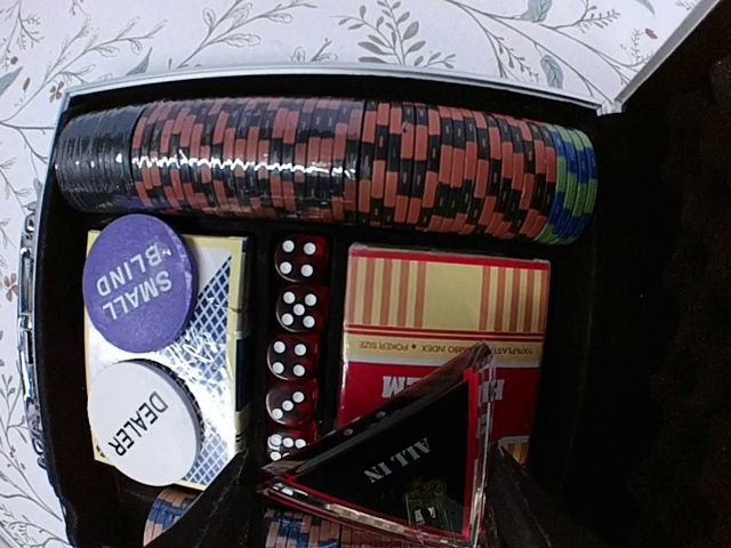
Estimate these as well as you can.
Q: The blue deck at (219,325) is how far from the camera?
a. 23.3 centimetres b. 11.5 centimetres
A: b
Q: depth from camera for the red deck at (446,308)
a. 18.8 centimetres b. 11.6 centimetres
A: b
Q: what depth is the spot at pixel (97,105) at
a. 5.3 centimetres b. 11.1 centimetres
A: b
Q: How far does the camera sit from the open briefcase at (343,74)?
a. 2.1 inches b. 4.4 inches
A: b
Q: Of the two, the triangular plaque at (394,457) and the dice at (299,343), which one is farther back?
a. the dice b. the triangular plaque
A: a
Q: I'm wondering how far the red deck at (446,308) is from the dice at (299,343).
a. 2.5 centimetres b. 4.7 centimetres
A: b
